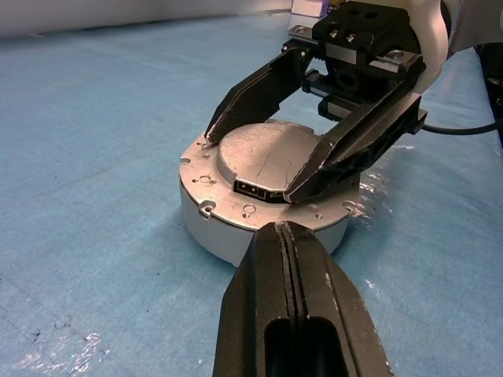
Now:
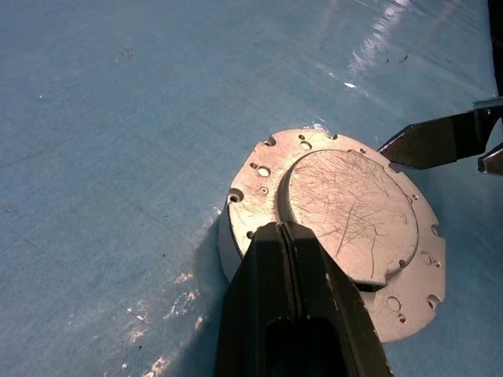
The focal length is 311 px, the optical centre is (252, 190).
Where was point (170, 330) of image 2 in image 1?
[182, 264]
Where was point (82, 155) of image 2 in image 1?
[125, 172]
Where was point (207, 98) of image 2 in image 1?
hidden
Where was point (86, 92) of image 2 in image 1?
[130, 141]
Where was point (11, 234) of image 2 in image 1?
[76, 213]
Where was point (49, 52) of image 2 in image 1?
[108, 123]
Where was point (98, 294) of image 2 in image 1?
[130, 243]
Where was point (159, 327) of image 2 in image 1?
[173, 262]
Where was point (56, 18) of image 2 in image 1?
[113, 107]
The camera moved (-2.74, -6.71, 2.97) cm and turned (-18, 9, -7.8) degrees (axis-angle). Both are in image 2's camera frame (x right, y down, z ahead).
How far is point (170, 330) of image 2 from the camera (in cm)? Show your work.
Match in image 1: (182, 264)
Lens distortion: small
Without the rotation = (182, 264) rotated by (18, -9, 7.8) degrees = (127, 152)
Shift in y = 152 − 330 = -178 px
Pixels from centre = 152 − 190 = -38 px
Depth = (focal length × move down − pixels from centre × move ahead) ÷ shift = (311 × (-6.71) − (-38) × 2.97) ÷ (-178) = (-2086.81 − (-112.86)) ÷ (-178) = -1973.95 ÷ (-178) = 11.1 cm
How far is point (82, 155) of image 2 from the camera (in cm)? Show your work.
Match in image 1: (125, 172)
Lens distortion: small
Without the rotation = (125, 172) rotated by (18, -9, 7.8) degrees = (61, 38)
Shift in y = 38 − 155 = -117 px
Pixels from centre = 38 − 190 = -152 px
Depth = (focal length × move down − pixels from centre × move ahead) ÷ shift = (311 × (-6.71) − (-152) × 2.97) ÷ (-117) = (-2086.81 − (-451.44)) ÷ (-117) = -1635.37 ÷ (-117) = 14.0 cm
